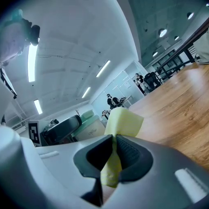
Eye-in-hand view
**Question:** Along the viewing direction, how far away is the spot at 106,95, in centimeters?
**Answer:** About 484.7 centimeters.

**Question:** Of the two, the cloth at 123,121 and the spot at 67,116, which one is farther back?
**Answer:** The spot at 67,116.

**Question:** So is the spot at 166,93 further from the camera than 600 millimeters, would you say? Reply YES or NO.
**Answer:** NO.

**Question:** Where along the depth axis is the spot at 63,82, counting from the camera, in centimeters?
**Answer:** About 336.9 centimeters.

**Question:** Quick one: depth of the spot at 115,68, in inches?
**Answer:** About 148.3 inches.

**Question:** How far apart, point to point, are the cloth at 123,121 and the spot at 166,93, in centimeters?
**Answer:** About 45.4 centimeters.

